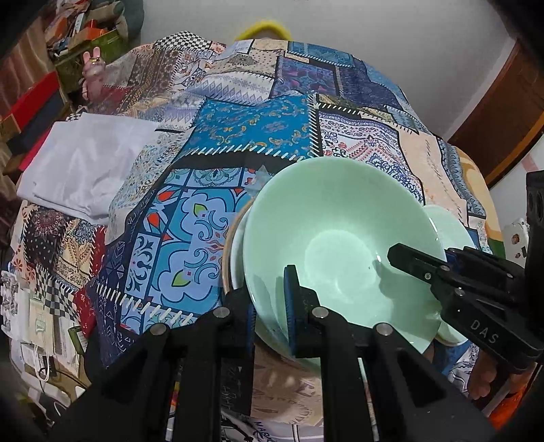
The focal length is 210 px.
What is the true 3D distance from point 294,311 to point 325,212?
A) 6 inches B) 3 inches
B
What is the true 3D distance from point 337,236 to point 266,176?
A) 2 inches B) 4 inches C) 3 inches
B
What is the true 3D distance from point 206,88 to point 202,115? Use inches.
3 inches
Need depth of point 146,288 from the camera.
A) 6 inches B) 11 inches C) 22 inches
A
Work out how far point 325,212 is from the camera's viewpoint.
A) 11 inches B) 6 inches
B
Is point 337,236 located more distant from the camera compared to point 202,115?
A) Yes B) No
B
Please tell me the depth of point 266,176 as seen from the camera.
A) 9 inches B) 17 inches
A
